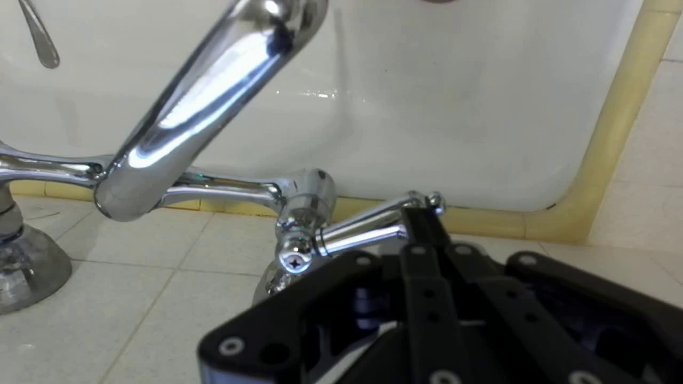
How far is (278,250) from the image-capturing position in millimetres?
188

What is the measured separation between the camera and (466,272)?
0.377 ft

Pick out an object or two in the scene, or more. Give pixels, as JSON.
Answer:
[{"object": "shiny chrome lever", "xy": [363, 227]}]

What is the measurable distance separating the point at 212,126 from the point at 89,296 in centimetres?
19.4

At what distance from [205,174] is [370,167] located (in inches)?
7.72

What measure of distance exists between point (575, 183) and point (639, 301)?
0.323 m

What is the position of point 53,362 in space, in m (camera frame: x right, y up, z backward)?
(-0.166, -0.097, -0.224)

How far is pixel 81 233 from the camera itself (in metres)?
0.338

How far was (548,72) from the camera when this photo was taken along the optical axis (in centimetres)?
41.3

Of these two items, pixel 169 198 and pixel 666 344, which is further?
pixel 169 198

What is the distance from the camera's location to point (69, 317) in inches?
10.01

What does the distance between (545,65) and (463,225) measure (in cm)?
19.4

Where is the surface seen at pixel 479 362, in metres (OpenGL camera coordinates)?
(0.028, -0.035, -0.082)

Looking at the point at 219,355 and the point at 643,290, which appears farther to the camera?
the point at 643,290

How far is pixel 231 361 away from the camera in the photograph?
0.081 metres

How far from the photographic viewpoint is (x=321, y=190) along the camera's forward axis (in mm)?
234

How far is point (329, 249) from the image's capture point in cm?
18.6
